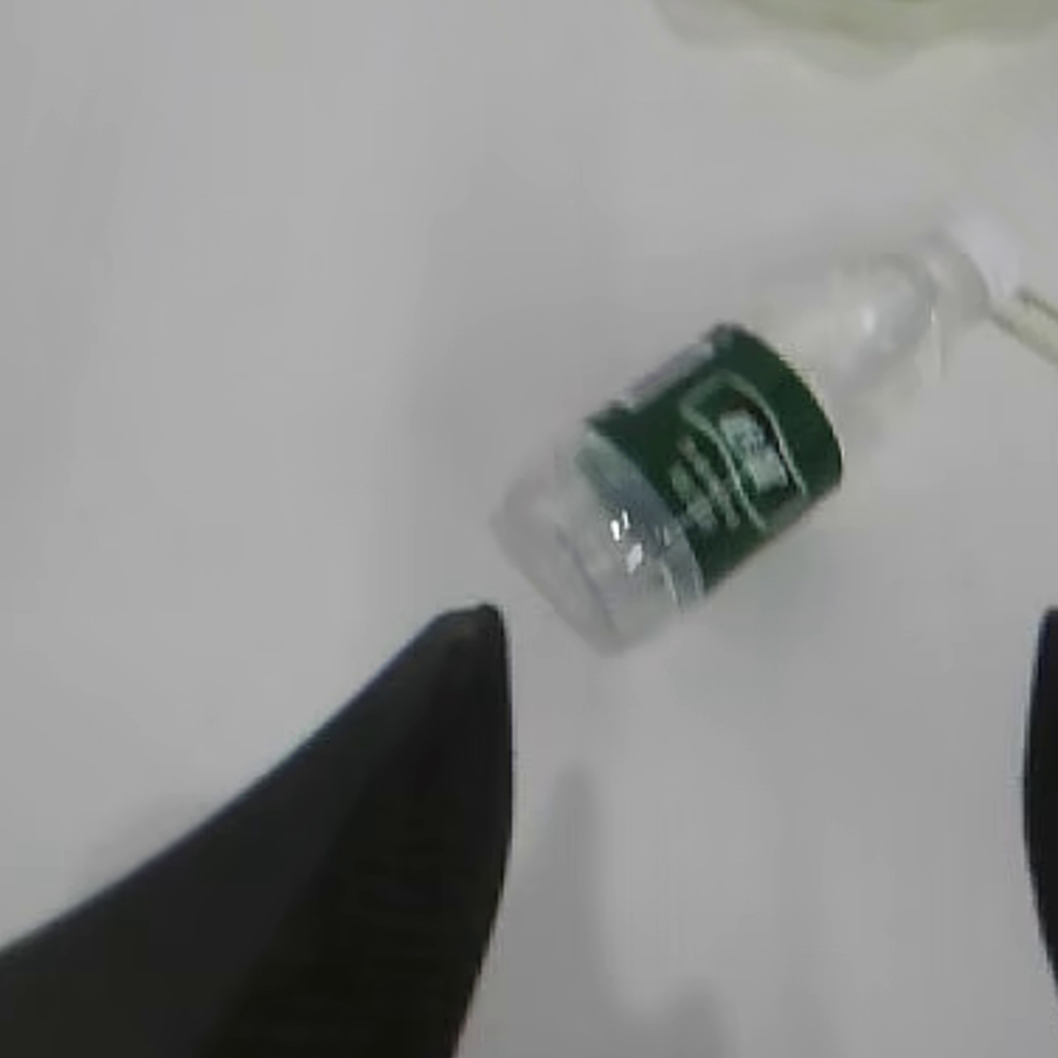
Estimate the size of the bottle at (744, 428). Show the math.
True size: about 17.7 cm
Endpoints: (541, 592), (995, 227)
Size in the image = sqrt((995 - 541)^2 + (592 - 227)^2) = 583 px
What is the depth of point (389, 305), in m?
0.47
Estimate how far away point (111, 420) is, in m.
0.44
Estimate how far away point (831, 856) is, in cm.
35.6
